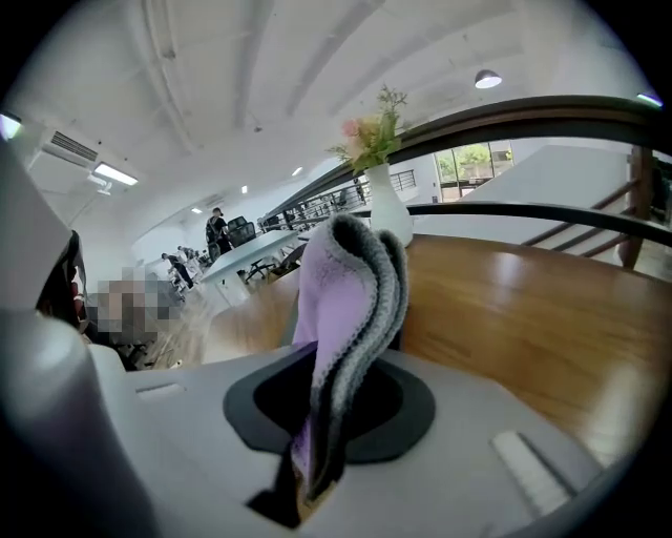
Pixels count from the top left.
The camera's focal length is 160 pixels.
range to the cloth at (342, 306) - 7.7 centimetres.
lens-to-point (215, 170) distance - 355.2 centimetres.
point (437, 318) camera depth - 19.3 centimetres.
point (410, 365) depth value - 7.0 centimetres.
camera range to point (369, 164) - 30.3 centimetres.
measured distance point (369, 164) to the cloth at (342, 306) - 33.7 centimetres.
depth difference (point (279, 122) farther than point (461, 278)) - 325.2 centimetres.
